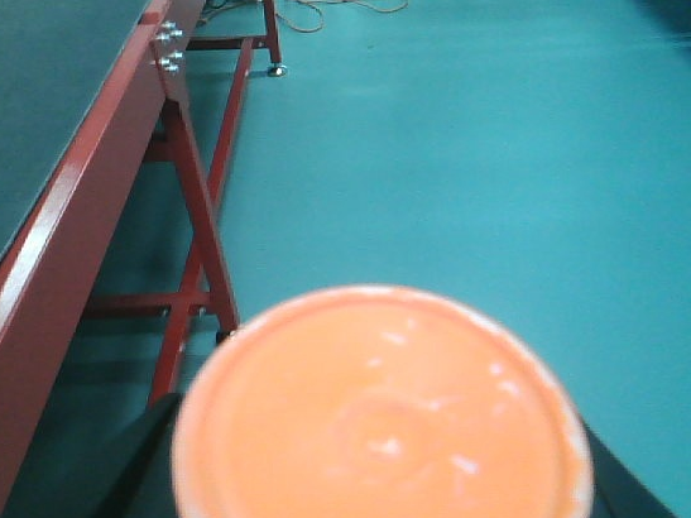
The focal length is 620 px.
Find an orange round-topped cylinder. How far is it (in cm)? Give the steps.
Location: (374, 436)
Opposite edges: (176, 435), (582, 435)
Apparent size = 582 − 176 = 406 px
Physical size ≈ 6.0 cm
Depth = focal length × physical size ÷ apparent size = 620 × 6.0 ÷ 406 = 9.2 cm
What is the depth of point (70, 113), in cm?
76.1
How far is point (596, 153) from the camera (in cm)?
195.4
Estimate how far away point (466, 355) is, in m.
0.099
